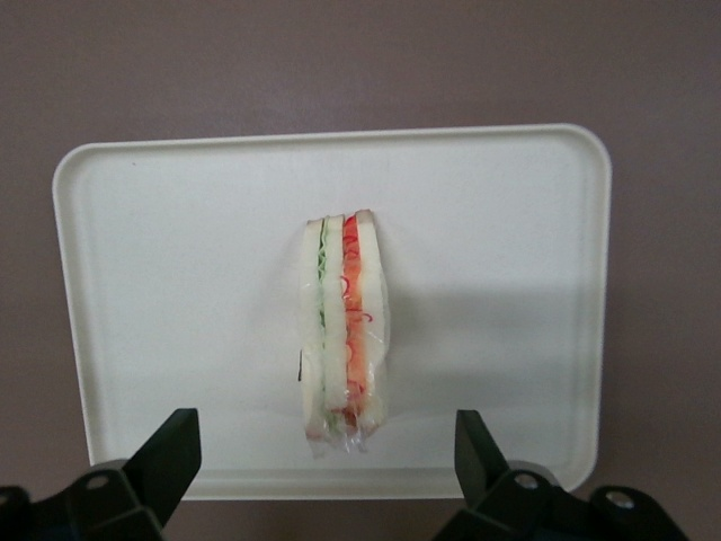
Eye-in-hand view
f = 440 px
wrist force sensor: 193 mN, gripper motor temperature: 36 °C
1. how far away is the flat cream-beige plastic tray at <169, 247> from the camera in this shot
315 mm
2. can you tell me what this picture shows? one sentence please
a sandwich in clear wrap sits on a pale tray on a brownish surface, with two black gripper fingers at the bottom edge.
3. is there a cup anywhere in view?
no, there's no cup
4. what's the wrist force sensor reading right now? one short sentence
the wrist force sensor reads 193 mN.
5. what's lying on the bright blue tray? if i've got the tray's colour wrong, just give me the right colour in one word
white
